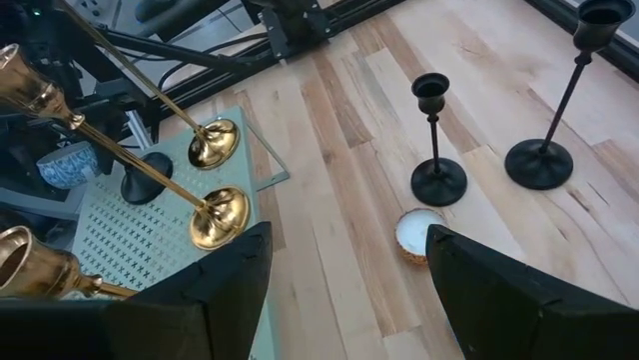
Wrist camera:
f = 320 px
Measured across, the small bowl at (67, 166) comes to 0.060 m.
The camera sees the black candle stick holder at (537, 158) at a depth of 0.375 m.
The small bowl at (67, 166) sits 0.369 m from the camera.
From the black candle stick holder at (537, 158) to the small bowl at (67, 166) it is 0.546 m.
